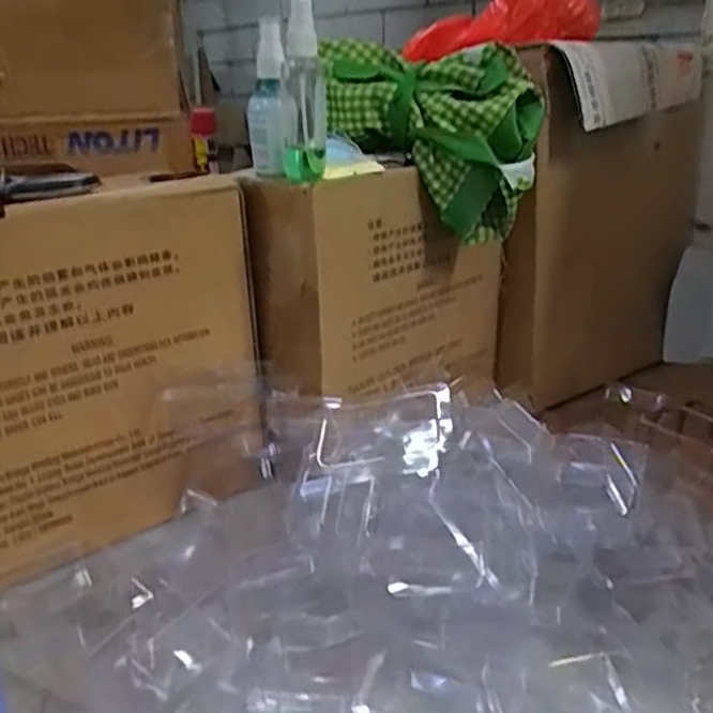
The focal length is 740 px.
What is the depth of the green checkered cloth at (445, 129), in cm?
66.3
